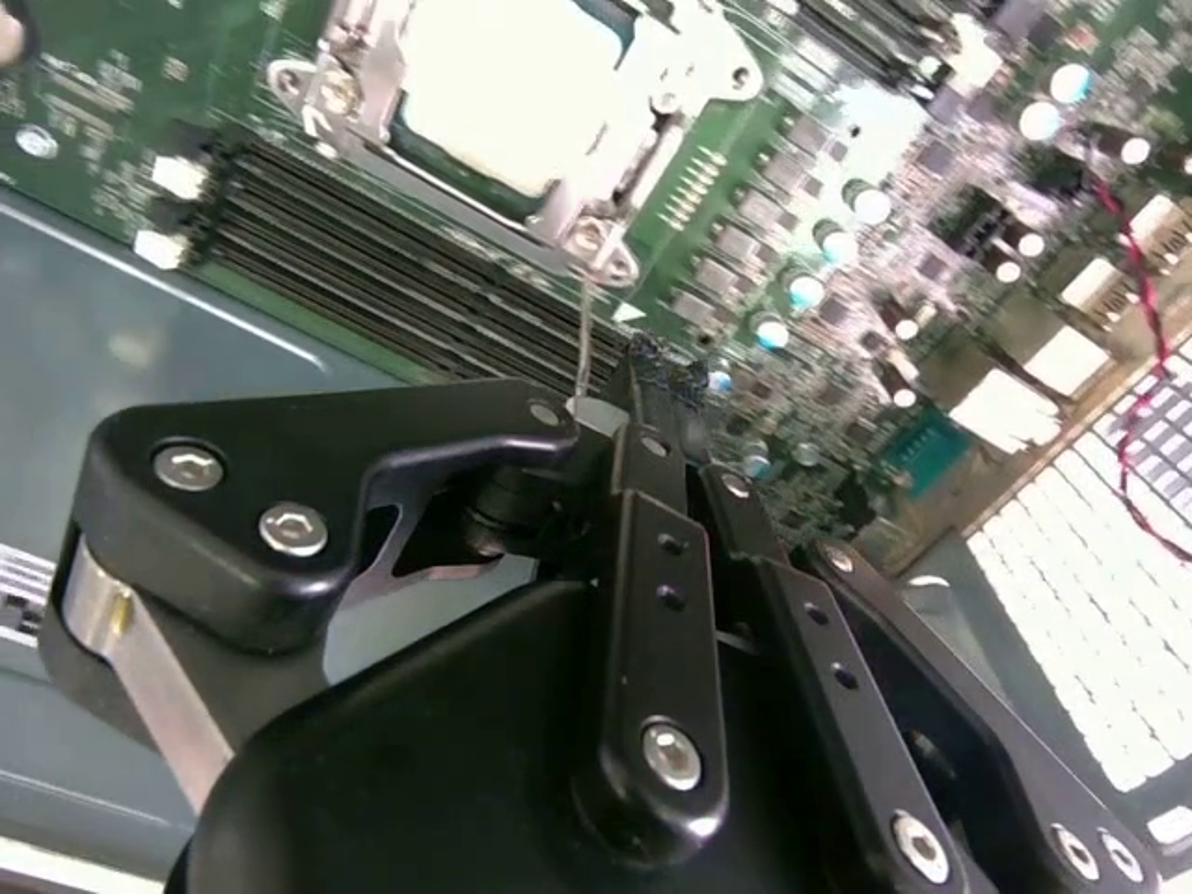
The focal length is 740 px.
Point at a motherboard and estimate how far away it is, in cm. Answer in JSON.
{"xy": [833, 196], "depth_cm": 19.0}
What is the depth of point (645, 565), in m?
0.085
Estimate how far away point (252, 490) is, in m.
0.073
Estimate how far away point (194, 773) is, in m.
0.066
